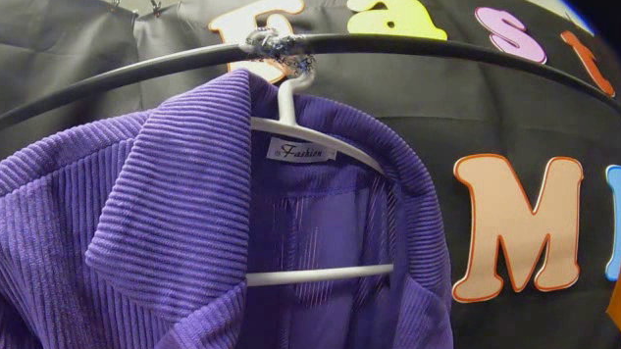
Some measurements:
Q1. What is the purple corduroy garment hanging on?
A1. A white hanger

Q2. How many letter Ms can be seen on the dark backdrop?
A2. There is one letter M.

Q3. What's the distance from my viewpoint to the rail at 121,73 in inches? Use a full sentence.
A3. Looking through the camera, the rail at 121,73 is about 7.9 in away.

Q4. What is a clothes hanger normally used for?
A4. Hanging up clothes

